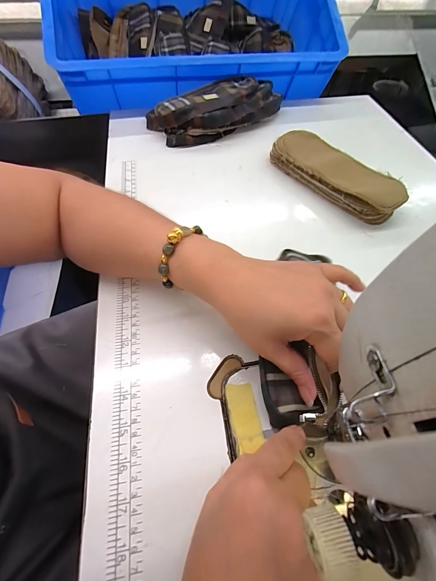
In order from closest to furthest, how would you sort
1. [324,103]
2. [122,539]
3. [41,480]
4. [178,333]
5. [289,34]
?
[122,539] < [178,333] < [41,480] < [324,103] < [289,34]

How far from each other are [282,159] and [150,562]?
456mm

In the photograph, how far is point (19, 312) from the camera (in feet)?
2.242

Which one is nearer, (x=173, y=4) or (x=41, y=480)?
(x=41, y=480)

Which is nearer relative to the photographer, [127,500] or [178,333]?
[127,500]

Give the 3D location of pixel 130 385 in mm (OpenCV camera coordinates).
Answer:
(-79, 86, 243)

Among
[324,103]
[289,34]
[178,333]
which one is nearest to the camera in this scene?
[178,333]

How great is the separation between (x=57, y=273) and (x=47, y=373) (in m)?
0.435

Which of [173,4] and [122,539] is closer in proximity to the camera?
[122,539]

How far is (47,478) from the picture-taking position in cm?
30.8

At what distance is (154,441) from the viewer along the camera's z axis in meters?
0.219

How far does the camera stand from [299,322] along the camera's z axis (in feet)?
0.644

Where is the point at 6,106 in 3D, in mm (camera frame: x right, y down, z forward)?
(-381, -332, 484)

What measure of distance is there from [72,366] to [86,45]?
2.171ft

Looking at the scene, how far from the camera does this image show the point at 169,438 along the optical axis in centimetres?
22.0

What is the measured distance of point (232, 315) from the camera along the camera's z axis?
22.3 centimetres

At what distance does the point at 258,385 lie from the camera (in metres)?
0.246

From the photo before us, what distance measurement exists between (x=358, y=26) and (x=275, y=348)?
1048 mm

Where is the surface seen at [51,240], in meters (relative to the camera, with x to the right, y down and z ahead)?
(-0.167, -0.050, 0.269)

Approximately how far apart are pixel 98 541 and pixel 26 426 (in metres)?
0.196

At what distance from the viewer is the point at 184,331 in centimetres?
27.4

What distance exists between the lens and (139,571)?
0.586 feet

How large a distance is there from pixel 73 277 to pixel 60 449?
0.705 meters
